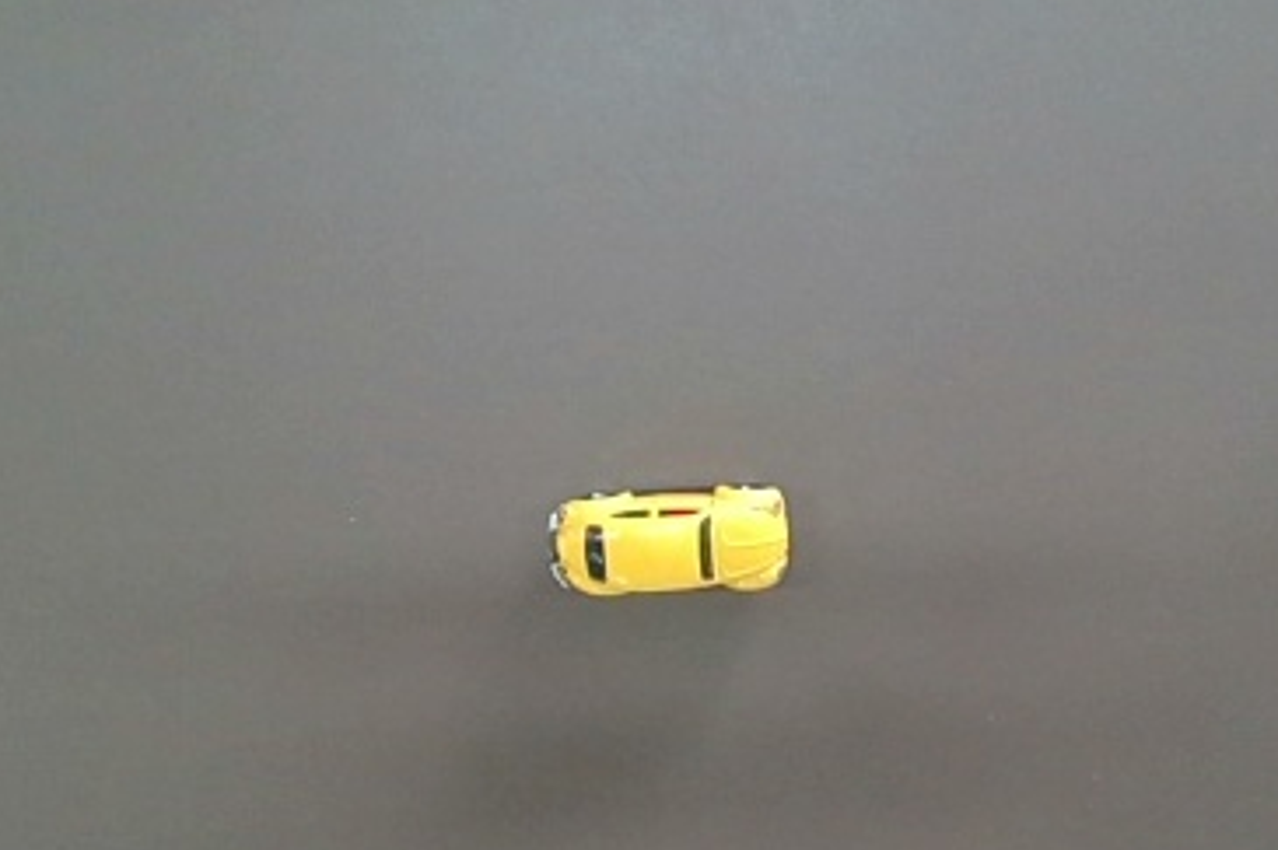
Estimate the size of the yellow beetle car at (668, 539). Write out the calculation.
Real size ≈ 10.6 cm
Edges: (554, 543), (788, 536)
Size in pixels = sqrt((788 - 554)^2 + (543 - 536)^2) = 234 px
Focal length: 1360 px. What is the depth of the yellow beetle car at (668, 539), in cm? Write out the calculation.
Distance from the camera = focal length * real size / size in pixels = 1360 * 10.6 / 234 = 61.6 cm
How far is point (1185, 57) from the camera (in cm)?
59.1
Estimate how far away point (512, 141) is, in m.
0.60
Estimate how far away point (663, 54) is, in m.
0.59
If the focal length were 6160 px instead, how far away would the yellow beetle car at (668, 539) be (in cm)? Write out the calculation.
Distance from the camera = focal length * real size / size in pixels = 6160 * 10.6 / 234 = 279.0 cm
